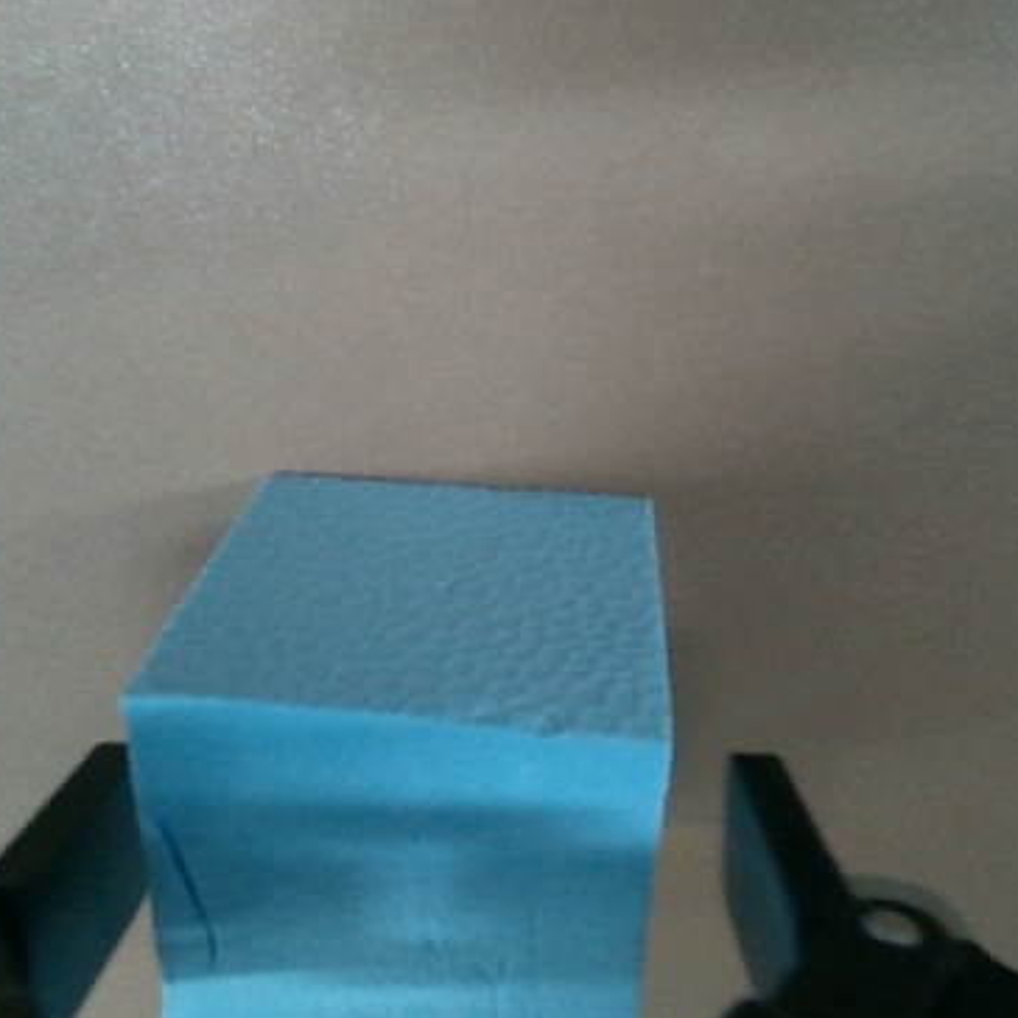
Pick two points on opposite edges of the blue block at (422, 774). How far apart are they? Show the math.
Real size: about 5.7 cm
Edges: (135, 774), (667, 774)
Apparent size = 667 - 135 = 532 px
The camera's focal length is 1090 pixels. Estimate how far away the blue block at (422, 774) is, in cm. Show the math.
Distance from the camera = focal length * real size / apparent size = 1090 * 5.7 / 532 = 11.7 cm
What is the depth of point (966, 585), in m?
0.161
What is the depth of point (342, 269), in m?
0.152
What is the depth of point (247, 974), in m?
0.125
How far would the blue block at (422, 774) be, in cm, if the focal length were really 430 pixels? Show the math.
Distance from the camera = focal length * real size / apparent size = 430 * 5.7 / 532 = 4.6 cm
